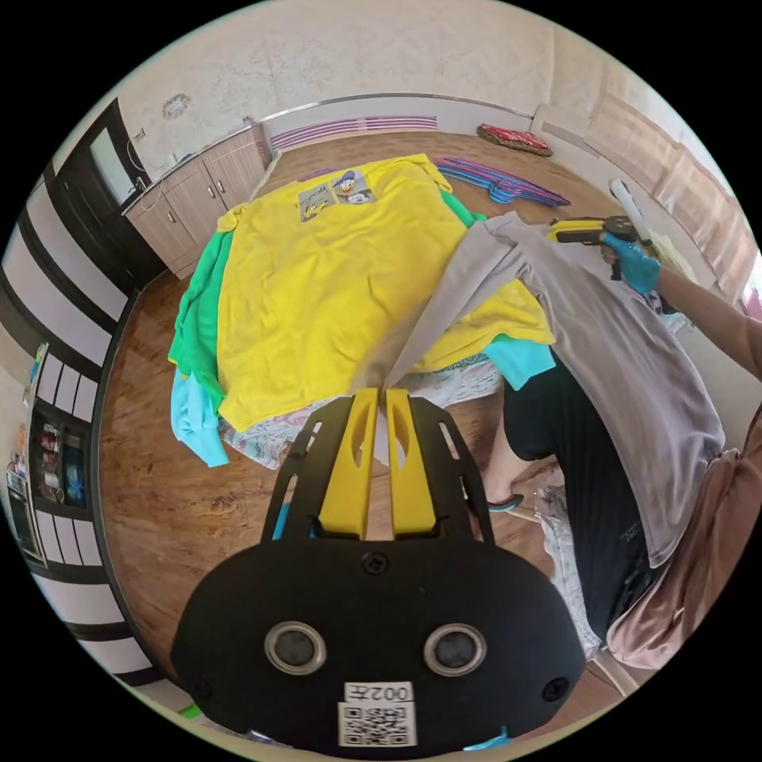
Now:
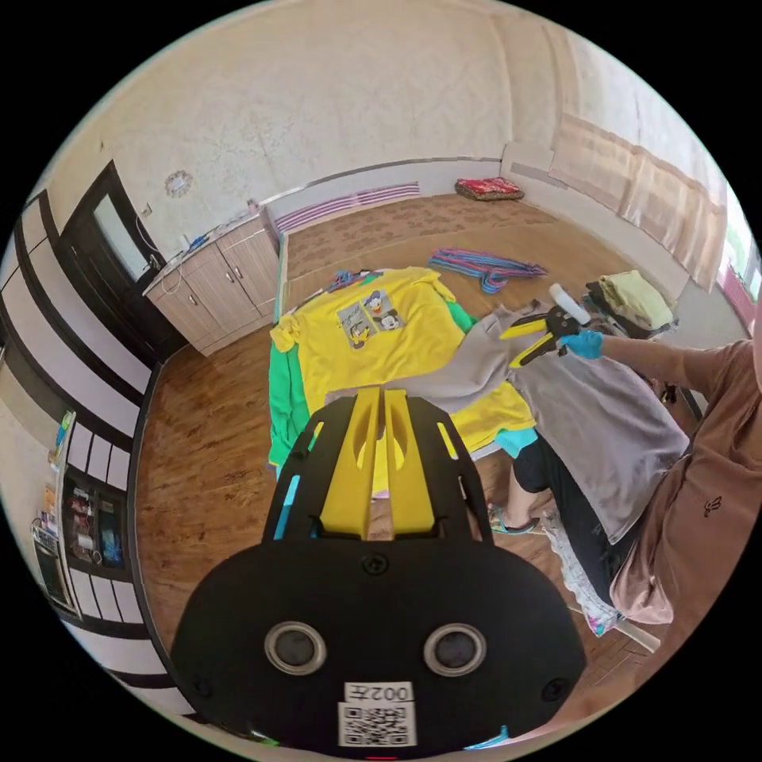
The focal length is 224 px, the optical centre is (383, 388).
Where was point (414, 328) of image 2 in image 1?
[388, 203]
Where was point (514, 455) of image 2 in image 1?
[515, 385]
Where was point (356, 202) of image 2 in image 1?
[363, 126]
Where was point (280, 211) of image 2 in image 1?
[278, 129]
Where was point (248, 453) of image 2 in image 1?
hidden
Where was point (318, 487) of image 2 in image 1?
on the gripper
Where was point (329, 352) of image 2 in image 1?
[272, 229]
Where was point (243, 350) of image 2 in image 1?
hidden
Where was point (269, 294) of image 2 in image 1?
hidden
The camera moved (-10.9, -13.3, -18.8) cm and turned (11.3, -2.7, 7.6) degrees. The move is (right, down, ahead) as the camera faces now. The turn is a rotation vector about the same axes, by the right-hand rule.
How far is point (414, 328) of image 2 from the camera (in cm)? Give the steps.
Match in image 1: (388, 203)
Lens distortion: too large to triangulate
Depth by eye: about 63.5 cm
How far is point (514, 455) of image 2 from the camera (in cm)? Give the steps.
Match in image 1: (515, 385)
Lens distortion: too large to triangulate
Depth by eye: about 45.7 cm
